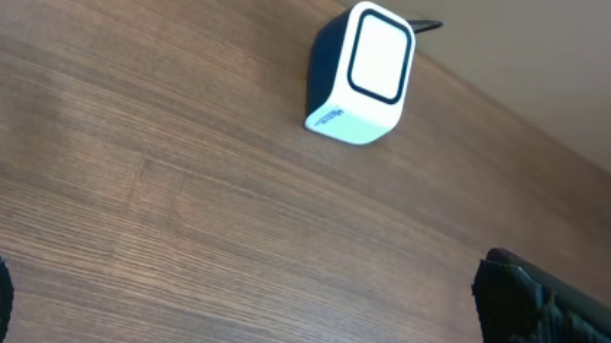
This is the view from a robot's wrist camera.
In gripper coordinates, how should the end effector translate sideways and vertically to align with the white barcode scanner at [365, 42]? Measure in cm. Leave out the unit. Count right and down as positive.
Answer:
[11.6, 7.0]
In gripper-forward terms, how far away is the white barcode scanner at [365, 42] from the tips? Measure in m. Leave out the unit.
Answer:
0.368
